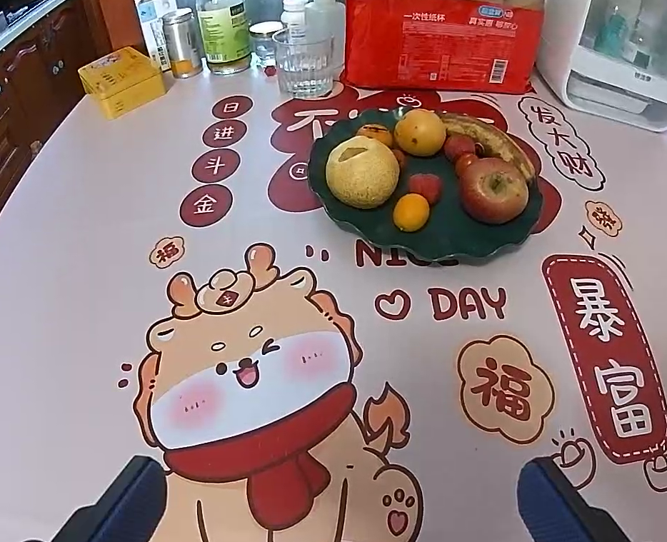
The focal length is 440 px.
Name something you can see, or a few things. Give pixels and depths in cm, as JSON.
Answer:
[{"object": "banana", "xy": [490, 139], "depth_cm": 44.5}, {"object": "red apple", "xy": [495, 189], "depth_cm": 38.3}, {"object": "small tangerine", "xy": [410, 213], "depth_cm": 38.9}, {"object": "dark green plate", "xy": [483, 245], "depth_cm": 39.0}, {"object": "yellow pear", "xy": [362, 182], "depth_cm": 38.3}]

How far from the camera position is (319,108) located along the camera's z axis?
1.832ft

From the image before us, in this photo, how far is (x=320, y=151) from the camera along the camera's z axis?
0.454 metres

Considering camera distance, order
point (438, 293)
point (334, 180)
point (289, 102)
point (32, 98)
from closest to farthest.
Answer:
point (438, 293)
point (334, 180)
point (289, 102)
point (32, 98)

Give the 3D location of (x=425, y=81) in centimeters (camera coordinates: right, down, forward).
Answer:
(12.7, -27.4, 57.7)

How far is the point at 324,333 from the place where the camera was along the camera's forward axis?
343mm

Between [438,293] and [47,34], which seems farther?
[47,34]

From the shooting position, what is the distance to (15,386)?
31.1 cm

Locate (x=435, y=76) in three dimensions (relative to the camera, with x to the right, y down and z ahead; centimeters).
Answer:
(14.1, -28.2, 57.3)

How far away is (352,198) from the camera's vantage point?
0.397m

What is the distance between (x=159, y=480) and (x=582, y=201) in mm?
510

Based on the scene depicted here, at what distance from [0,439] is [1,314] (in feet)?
0.464

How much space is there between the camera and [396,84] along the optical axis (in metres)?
0.582

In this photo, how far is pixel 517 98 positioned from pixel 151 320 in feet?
1.940

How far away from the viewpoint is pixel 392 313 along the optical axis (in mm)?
354

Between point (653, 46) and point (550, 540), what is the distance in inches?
28.82

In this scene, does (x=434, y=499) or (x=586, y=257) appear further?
(x=586, y=257)

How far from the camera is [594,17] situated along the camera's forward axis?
497 mm
